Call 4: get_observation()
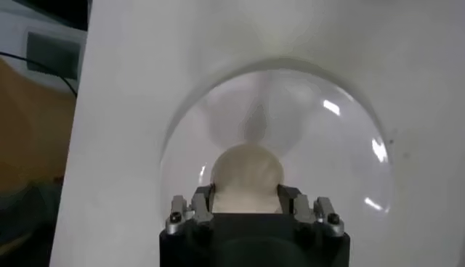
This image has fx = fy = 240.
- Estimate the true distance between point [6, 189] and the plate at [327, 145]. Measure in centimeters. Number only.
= 140.6
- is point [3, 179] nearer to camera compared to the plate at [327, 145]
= Nope
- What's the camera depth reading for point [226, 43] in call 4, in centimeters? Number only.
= 32.3
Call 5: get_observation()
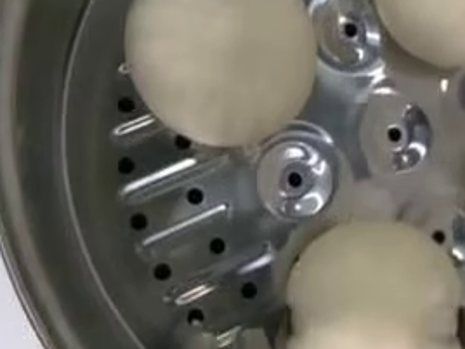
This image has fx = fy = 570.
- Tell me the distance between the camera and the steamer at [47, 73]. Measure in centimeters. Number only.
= 21.4
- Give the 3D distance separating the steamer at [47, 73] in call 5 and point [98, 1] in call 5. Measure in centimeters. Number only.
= 4.1
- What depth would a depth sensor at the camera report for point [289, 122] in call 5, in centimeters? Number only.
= 23.1
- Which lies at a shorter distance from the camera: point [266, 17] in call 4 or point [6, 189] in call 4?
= point [266, 17] in call 4
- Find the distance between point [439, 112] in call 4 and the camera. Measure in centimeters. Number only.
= 34.6
